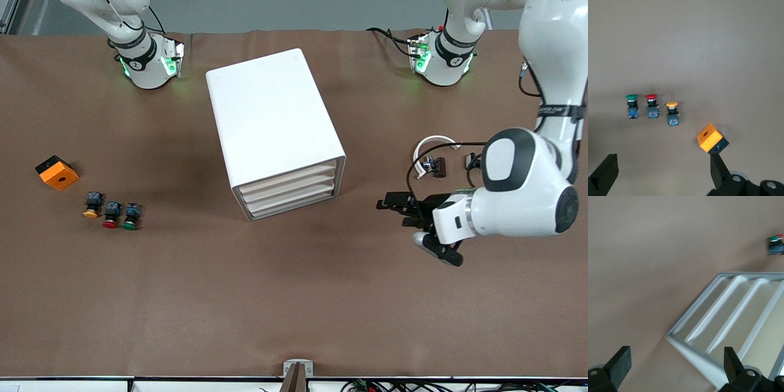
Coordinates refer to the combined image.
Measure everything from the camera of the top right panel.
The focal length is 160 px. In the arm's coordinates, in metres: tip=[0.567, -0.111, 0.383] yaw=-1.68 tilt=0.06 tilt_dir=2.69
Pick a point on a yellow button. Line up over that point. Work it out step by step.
Yellow button: at (672, 111)
Where the gripper would land: (672, 96)
Gap right in the picture ≈ 0.001 m
Gap up in the picture ≈ -0.046 m
Picture right, in the arm's axes = (cos(yaw), sin(yaw)) = (cos(-1.68), sin(-1.68)) = (-0.109, -0.994)
Picture up, in the arm's axes = (-sin(yaw), cos(yaw)) = (0.994, -0.109)
Move = gap right × picture right + gap up × picture up = 0.001 × (-0.109, -0.994) + (-0.046) × (0.994, -0.109) = (-0.046, 0.004) m
Goal = tip + move = (0.567, -0.111) + (-0.046, 0.004) = (0.521, -0.107) m
Distance to move = √((-0.046)² + 0.004²) = 0.046 m
Already lined up (within 0.02 m)? 0.046 ≥ 0.02, so no
